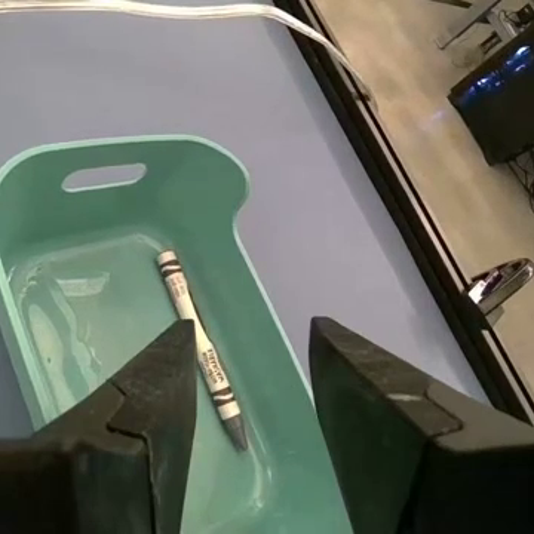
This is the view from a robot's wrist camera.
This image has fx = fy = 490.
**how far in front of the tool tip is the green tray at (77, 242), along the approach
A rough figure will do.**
roughly 102 mm

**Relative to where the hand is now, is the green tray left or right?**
left

